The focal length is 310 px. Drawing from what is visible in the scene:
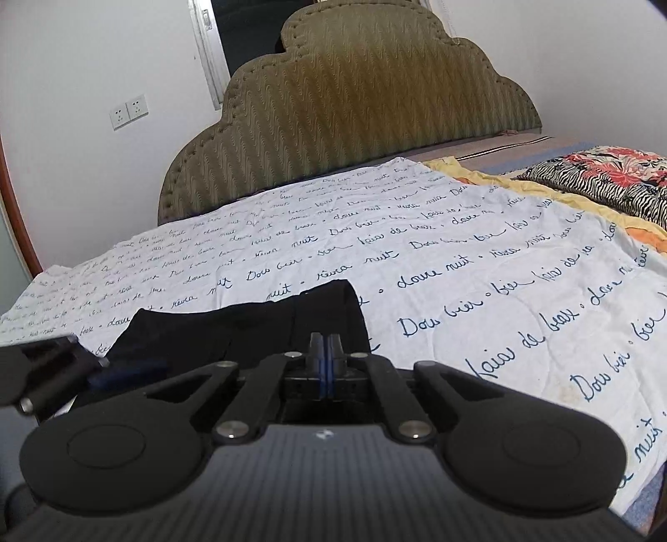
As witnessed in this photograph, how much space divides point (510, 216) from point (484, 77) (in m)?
1.371

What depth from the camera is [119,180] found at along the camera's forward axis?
1095 mm

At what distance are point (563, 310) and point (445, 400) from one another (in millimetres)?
248

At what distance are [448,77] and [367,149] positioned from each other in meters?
0.600

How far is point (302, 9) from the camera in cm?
100.2

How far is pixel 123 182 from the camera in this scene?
110.2 cm

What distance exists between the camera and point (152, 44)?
92.4 cm

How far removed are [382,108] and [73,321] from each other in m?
1.352

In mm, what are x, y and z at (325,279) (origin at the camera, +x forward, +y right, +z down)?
(380, 0, 23)

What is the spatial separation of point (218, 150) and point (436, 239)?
1023 mm

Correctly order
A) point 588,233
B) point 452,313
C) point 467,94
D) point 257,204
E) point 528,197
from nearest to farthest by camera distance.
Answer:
point 452,313
point 588,233
point 528,197
point 257,204
point 467,94

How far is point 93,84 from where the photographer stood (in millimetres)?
900

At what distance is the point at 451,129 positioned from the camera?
4.461 ft

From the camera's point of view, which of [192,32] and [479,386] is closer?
[479,386]

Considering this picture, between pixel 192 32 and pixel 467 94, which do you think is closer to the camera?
pixel 192 32

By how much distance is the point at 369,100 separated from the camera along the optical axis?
121.6 centimetres

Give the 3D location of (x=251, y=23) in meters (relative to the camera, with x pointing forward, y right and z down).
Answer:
(1.052, -0.334, -1.058)

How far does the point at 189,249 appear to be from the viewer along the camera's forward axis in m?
0.632

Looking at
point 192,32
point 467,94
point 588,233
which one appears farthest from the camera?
point 467,94

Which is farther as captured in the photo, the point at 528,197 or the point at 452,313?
the point at 528,197

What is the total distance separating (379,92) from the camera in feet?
3.981

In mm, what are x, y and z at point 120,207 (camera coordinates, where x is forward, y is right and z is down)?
(1134, -905, -237)

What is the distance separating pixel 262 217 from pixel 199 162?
2.125 ft
